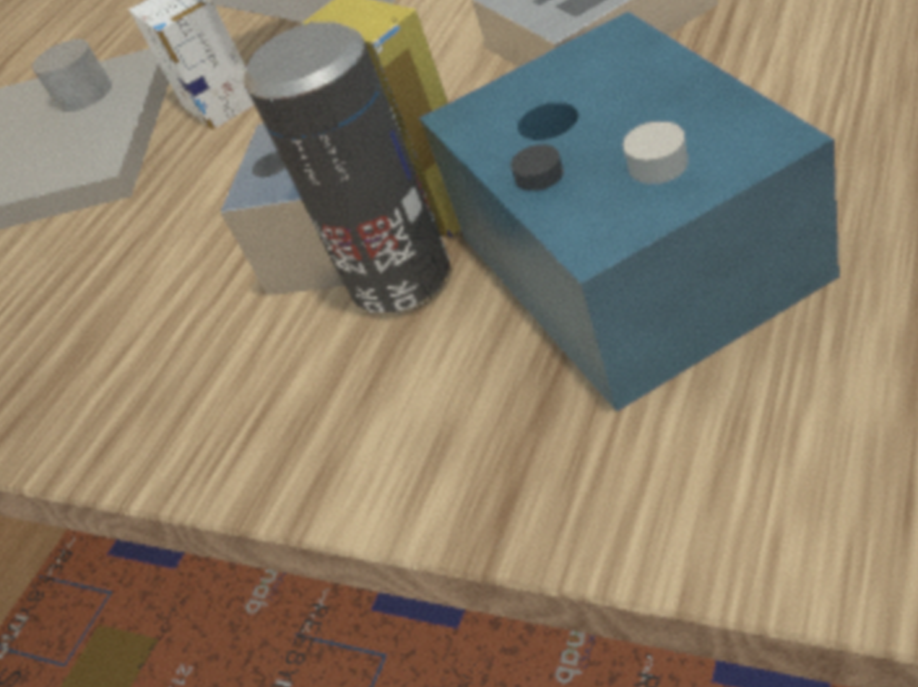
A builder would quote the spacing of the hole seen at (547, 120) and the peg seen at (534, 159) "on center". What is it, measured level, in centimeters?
3.8
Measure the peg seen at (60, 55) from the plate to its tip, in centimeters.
3.1
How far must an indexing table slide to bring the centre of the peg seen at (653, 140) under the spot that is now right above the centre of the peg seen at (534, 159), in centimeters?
4.9
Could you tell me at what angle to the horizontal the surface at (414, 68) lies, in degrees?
90
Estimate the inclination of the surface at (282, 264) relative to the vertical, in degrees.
0
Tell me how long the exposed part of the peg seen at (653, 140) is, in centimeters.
1.2
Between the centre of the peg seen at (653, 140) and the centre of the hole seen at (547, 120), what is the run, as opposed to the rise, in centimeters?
6.4
